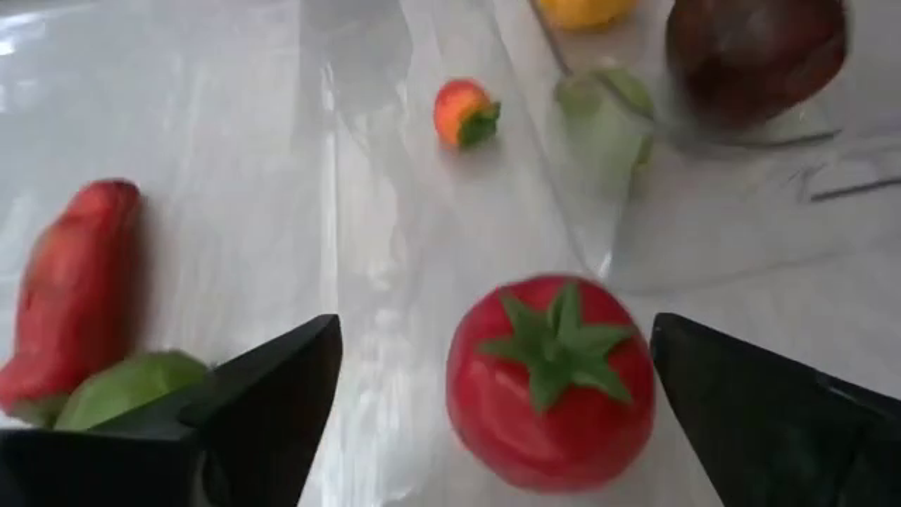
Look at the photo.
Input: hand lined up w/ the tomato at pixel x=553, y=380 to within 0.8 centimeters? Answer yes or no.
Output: No
